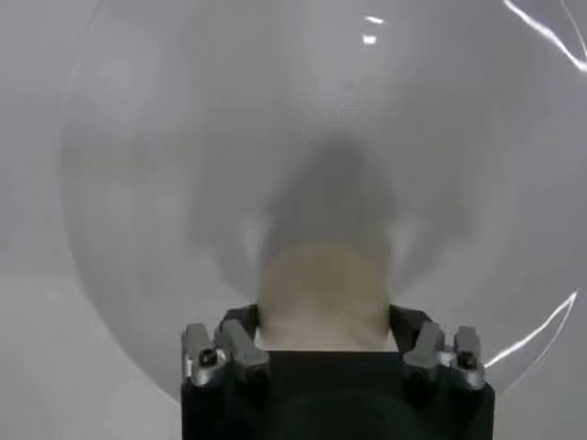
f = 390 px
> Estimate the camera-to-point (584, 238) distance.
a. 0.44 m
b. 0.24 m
b
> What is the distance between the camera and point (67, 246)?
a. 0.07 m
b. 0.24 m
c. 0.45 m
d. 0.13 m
b
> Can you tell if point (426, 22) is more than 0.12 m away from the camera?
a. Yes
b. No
a
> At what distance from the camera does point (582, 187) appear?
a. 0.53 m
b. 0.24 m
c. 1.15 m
b
